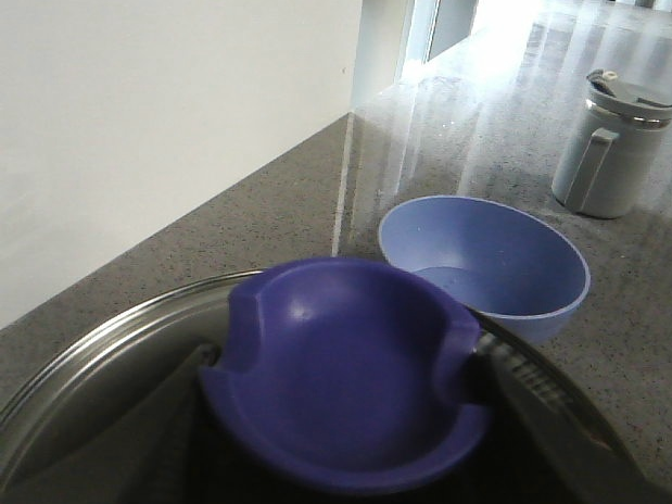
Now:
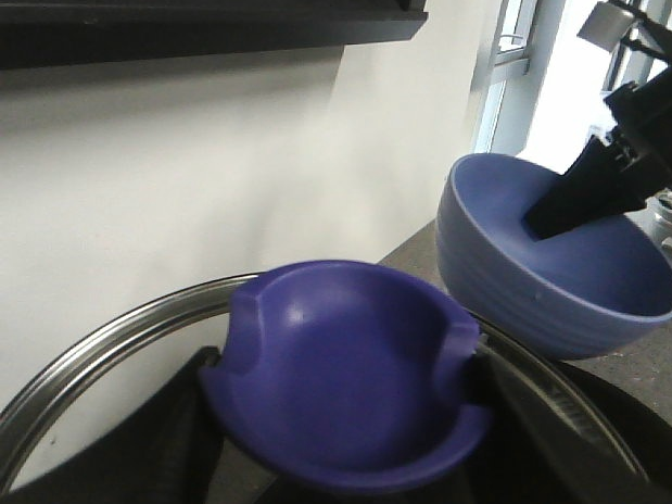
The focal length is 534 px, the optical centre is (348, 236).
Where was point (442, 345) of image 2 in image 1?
on the gripper
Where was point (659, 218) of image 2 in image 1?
[591, 106]
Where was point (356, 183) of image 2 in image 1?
[186, 56]
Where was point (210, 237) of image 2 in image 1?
out of view
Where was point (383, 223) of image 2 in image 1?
[250, 120]
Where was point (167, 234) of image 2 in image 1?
out of view
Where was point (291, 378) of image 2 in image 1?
moved
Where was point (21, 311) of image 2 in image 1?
out of view
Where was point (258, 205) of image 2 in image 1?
out of view
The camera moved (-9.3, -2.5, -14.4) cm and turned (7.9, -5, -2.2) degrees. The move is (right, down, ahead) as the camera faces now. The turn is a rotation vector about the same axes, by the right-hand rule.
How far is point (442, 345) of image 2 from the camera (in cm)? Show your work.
Match in image 1: it moves with the camera, so can't triangulate
Depth ≈ 11.7 cm
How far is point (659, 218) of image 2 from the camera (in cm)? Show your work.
Match in image 1: (591, 106)
Lens distortion: small
With the camera's turn undone = (591, 106) rotated by (-7.9, 5, 2.2) degrees = (647, 188)
Shift in y = 188 − 218 = -30 px
Pixels from centre = 188 − 236 = -48 px
Depth = (focal length × move down − pixels from centre × move ahead) / shift = (534 × (-2.5) − (-48) × (-14.4)) / (-30) = (-1335 − 691.2) / (-30) = -2026.2 / (-30) = 67.5 cm
